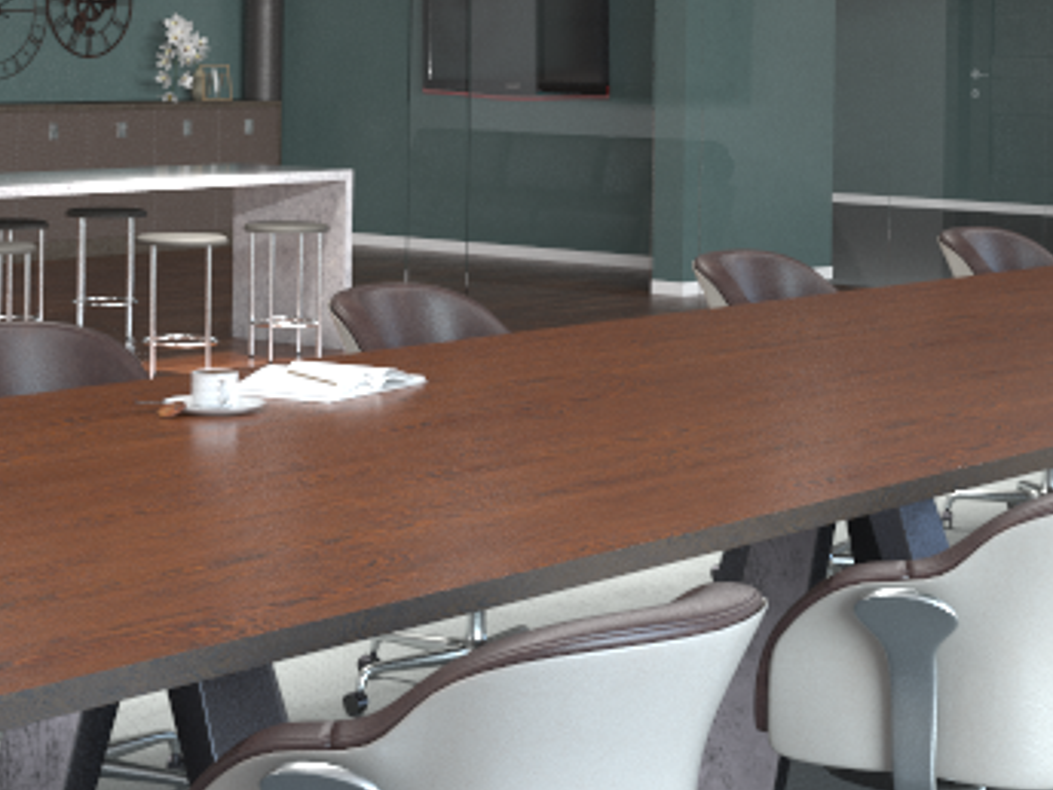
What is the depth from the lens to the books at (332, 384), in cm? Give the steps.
Edge pixels: (242, 379), (422, 386)
Physical size across the view ≈ 27.8 cm
Size in pixels = √((422 - 242)² + (386 - 379)²) = 180 px
Focal length ≈ 2710 px
Distance = focal length · physical size / size in pixels = 2710 · 27.8 / 180 = 418.5 cm
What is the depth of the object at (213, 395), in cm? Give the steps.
Edge pixels: (164, 401), (264, 404)
Physical size across the view ≈ 14.4 cm
Size in pixels = √((264 - 164)² + (404 - 401)²) = 100 px
Distance = focal length · physical size / size in pixels = 2710 · 14.4 / 100 = 390.2 cm
